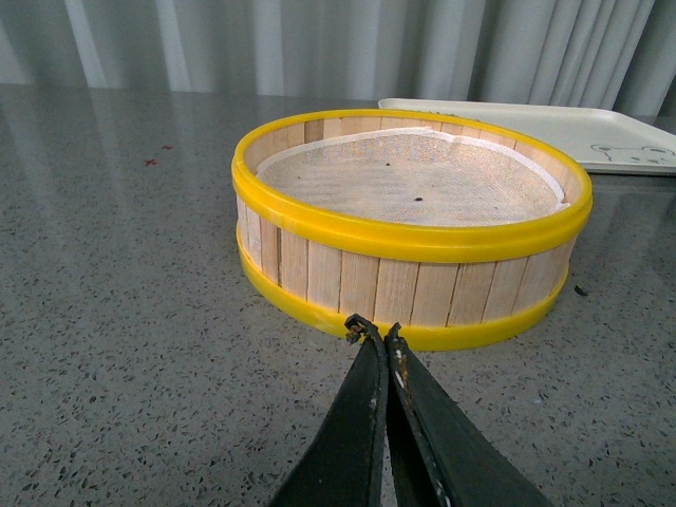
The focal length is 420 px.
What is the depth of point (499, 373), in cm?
20.1
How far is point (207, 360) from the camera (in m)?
0.197
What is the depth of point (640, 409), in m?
0.185
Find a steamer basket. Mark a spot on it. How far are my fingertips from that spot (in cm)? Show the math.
Where the fingertips would meet: pixel (374, 348), depth ~ 10.2 cm
Steamer basket: pixel (463, 287), depth ~ 19.3 cm
Forward = object depth - fingertip depth = 19.3 - 10.2 = 9.1 cm
Right of the fingertips ~ 4.9 cm
Down from the fingertips ~ -0.8 cm
Total distance = sqrt(forward**2 + right**2 + down**2) = sqrt(9.1**2 + 4.9**2 + (-0.8)**2) = 10.4 cm
